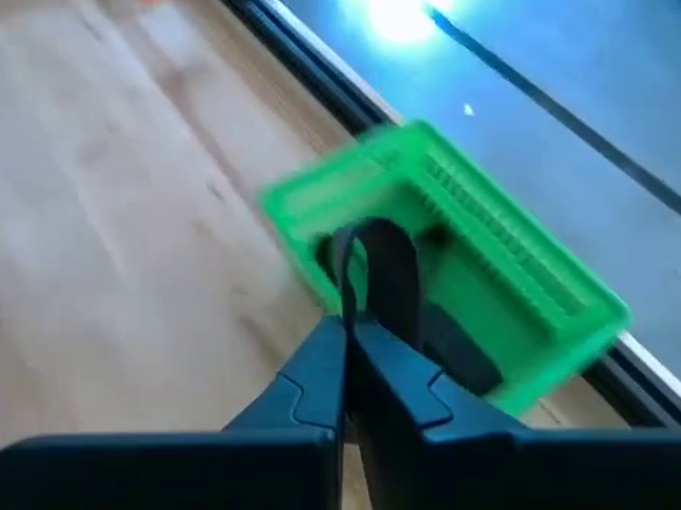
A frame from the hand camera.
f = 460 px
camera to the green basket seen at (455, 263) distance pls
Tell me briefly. Its depth is about 28.0 cm.
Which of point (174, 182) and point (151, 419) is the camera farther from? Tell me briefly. Farther: point (174, 182)
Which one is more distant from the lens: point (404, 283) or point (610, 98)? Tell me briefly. Point (610, 98).
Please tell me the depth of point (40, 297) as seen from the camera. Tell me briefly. The camera is 24.6 cm from point (40, 297).
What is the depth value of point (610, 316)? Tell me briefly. Its depth is about 22.0 cm.
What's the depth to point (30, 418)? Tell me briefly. 21.4 cm.
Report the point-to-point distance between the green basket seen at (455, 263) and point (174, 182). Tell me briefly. Around 18.6 cm.
